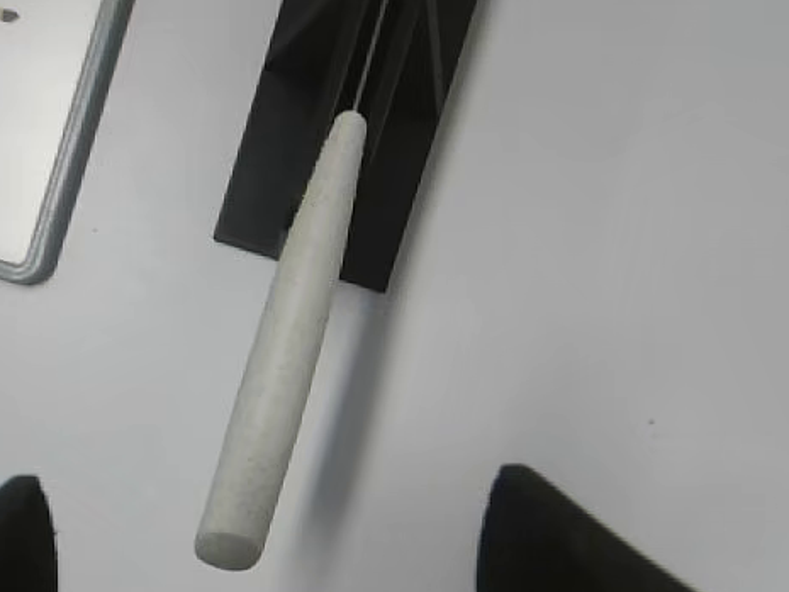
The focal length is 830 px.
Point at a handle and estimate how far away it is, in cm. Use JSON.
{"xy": [265, 421], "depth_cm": 21.6}
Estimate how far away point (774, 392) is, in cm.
36.3
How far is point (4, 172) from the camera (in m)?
0.348
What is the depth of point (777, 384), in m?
0.362
